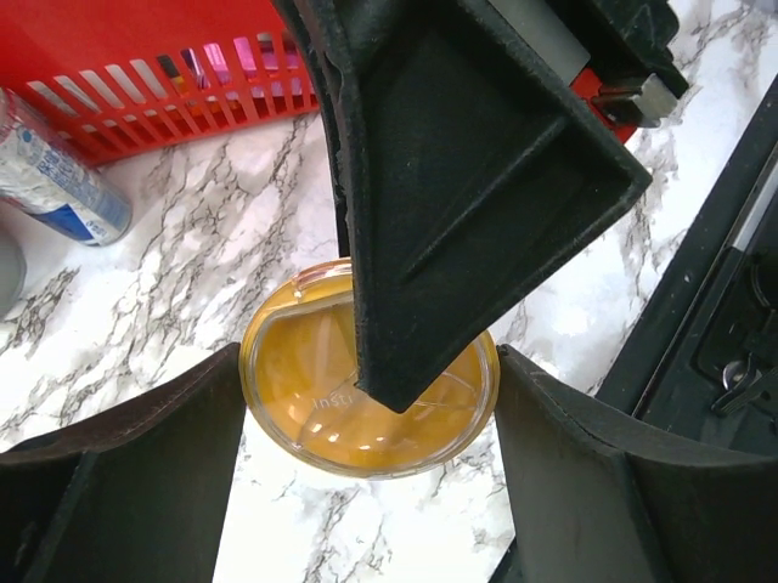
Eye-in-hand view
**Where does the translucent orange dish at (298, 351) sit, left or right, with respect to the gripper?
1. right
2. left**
2. left

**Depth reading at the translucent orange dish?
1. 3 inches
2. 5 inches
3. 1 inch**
2. 5 inches

